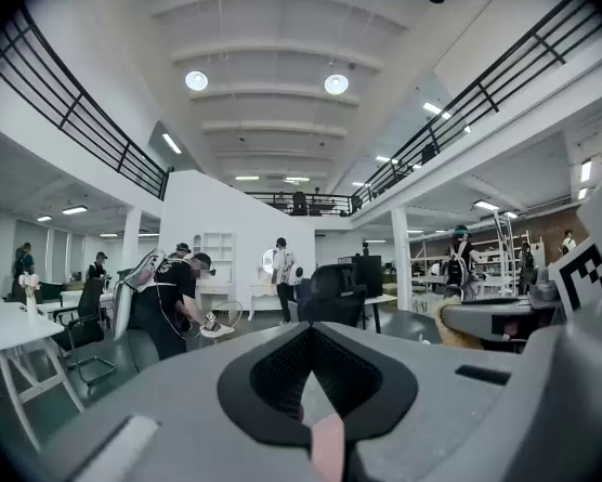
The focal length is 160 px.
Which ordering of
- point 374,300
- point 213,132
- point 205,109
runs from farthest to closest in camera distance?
1. point 213,132
2. point 205,109
3. point 374,300

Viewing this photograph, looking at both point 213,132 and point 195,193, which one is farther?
point 213,132

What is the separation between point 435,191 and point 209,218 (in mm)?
4781

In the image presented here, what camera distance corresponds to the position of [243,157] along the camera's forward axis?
5689 mm

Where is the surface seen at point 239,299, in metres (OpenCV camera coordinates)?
(-1.308, 1.237, 3.271)

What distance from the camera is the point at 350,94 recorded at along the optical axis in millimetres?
3602

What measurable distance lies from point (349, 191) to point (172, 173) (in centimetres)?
570.8

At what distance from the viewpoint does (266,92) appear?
358.2cm

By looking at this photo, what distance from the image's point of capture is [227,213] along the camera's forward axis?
352.1cm

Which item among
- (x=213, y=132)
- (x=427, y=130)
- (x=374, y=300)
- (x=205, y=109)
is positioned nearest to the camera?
(x=374, y=300)

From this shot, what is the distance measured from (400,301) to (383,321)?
0.82 m

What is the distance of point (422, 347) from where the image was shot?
0.06m

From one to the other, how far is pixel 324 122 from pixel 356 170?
2.00 meters

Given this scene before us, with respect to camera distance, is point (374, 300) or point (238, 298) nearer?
point (374, 300)

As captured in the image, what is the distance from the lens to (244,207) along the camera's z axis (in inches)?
143.01

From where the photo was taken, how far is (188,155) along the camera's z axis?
13.931 feet

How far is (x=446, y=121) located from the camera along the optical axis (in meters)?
2.02

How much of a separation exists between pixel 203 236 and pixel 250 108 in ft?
13.16

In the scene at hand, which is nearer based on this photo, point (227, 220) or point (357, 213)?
point (227, 220)

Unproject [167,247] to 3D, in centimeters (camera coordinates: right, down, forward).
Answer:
(-297.5, 13.9, 310.3)

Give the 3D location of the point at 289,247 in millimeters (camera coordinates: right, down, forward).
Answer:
(-262, 148, 3728)

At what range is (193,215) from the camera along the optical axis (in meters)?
3.34

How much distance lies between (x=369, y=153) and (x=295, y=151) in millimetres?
2704
